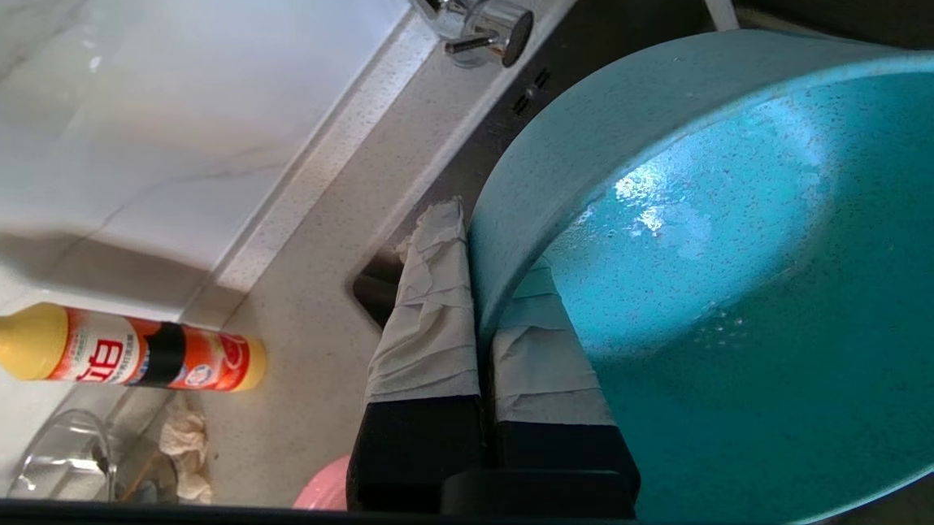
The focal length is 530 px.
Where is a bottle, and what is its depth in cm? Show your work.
Pixel: (54, 341)
Edges: (106, 382), (110, 314)
Size in the image = sqrt((110 - 106)**2 + (382 - 314)**2) = 68 px
Real size ~ 4.9 cm
Depth = focal length * real size / size in the image = 530 * 4.9 / 68 = 38.2 cm
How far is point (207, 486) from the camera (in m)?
0.51
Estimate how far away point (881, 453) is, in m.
0.14
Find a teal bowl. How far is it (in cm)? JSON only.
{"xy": [711, 185], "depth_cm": 15.7}
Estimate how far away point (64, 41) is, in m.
0.34
